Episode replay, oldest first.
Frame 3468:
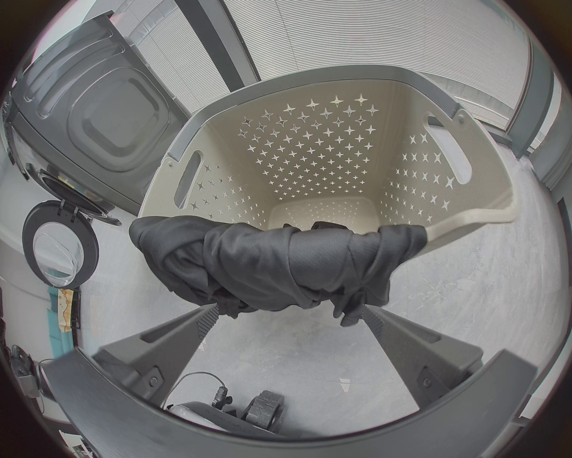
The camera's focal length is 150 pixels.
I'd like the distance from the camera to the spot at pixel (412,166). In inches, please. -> 7.9
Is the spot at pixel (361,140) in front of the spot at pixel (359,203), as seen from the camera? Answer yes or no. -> yes
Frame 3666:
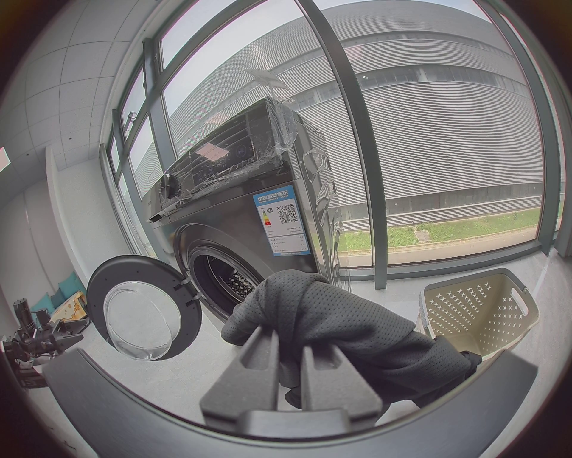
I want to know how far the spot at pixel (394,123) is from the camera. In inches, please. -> 21.2
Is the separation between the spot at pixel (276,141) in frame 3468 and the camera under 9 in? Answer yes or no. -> no
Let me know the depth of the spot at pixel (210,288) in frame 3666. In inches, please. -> 20.3
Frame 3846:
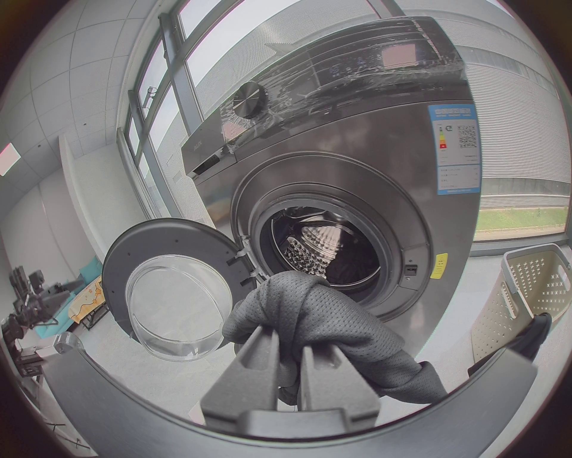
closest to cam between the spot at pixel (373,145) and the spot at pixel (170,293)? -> spot at pixel (373,145)
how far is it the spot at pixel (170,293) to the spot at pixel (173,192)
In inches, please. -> 91.5
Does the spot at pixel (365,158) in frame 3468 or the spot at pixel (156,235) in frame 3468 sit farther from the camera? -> spot at pixel (365,158) in frame 3468
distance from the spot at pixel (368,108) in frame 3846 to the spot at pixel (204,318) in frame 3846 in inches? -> 22.9
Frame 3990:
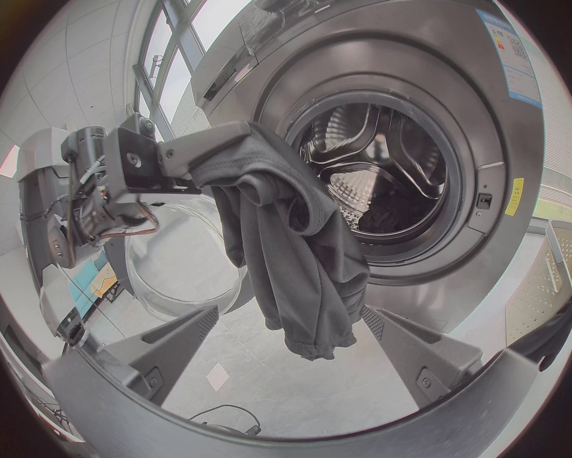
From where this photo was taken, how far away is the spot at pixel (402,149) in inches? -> 13.5
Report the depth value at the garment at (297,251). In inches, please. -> 4.2
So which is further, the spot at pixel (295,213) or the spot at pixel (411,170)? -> spot at pixel (411,170)
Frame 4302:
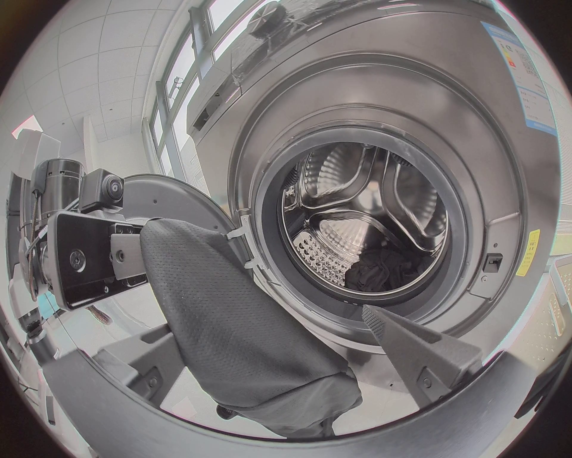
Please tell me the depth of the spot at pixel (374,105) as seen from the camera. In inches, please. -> 4.3
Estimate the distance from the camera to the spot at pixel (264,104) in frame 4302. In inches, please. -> 6.7
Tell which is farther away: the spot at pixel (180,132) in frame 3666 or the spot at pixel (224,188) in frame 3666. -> spot at pixel (180,132) in frame 3666
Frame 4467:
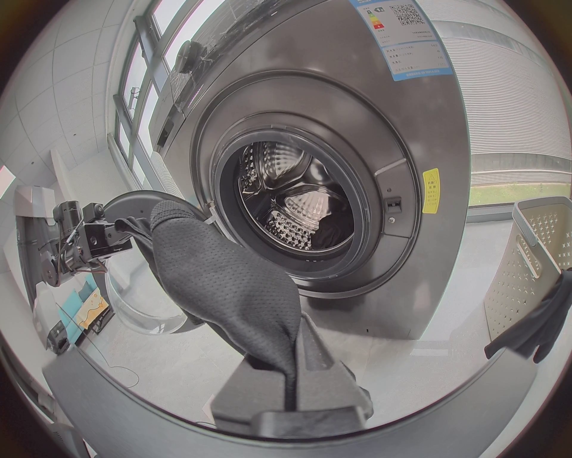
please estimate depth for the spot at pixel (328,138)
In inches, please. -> 6.5
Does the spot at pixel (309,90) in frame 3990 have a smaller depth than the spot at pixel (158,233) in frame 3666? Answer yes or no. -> yes
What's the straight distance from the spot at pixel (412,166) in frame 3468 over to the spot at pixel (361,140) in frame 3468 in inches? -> 4.4
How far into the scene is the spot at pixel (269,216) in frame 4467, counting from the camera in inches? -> 25.1
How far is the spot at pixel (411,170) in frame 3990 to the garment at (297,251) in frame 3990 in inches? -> 19.1
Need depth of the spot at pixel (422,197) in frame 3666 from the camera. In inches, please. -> 24.6
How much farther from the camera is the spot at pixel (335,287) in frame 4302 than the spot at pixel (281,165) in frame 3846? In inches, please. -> 3.4
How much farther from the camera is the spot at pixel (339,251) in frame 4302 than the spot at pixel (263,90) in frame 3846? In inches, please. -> 13.9
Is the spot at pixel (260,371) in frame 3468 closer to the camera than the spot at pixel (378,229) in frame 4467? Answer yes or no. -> no
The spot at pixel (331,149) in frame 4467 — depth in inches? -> 6.6
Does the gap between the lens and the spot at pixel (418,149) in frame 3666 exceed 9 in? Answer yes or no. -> yes
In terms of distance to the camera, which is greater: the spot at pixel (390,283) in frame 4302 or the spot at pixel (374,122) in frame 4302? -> spot at pixel (390,283) in frame 4302
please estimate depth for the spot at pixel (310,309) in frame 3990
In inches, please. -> 4.4
